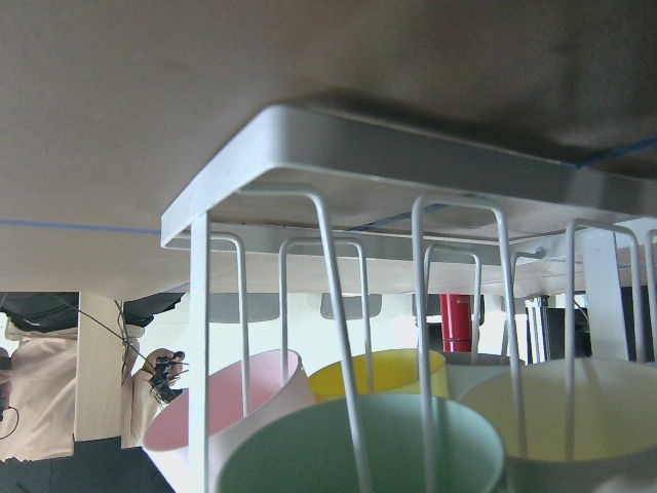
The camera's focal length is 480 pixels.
### Depth reading at the spot at pixel 337,411 (metres)?
about 0.181 meters

### Next: the spot at pixel 61,316 or the spot at pixel 166,458, which is closer to the camera?
the spot at pixel 166,458

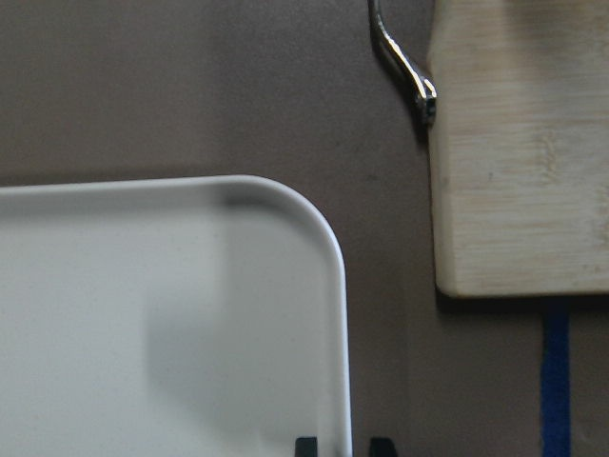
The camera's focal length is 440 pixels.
### Depth reading at the spot at pixel 244,355 (metres)?
about 0.157 meters

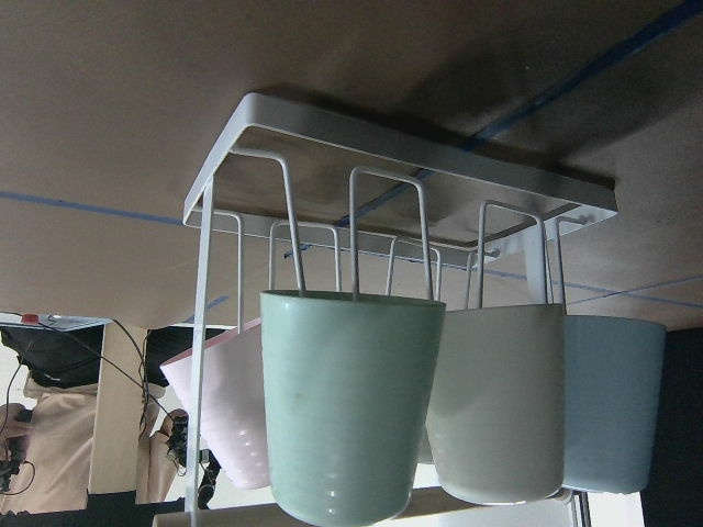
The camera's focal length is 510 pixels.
### Depth reading at the spot at pixel 584,270 (metres)?
about 0.491 meters

